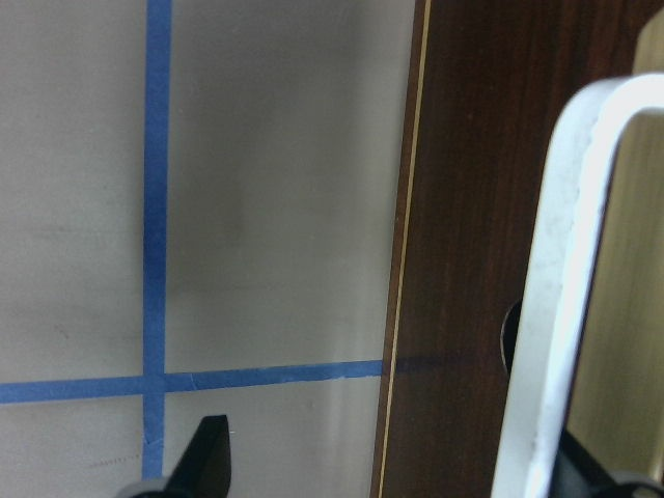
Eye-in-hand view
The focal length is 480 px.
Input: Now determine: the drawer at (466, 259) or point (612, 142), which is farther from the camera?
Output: drawer at (466, 259)
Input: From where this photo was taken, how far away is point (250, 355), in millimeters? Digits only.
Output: 253
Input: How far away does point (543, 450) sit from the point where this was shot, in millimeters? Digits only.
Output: 119
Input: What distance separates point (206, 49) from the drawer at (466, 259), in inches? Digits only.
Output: 5.8
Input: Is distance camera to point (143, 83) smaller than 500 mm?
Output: Yes.
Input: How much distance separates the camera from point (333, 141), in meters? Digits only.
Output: 0.244
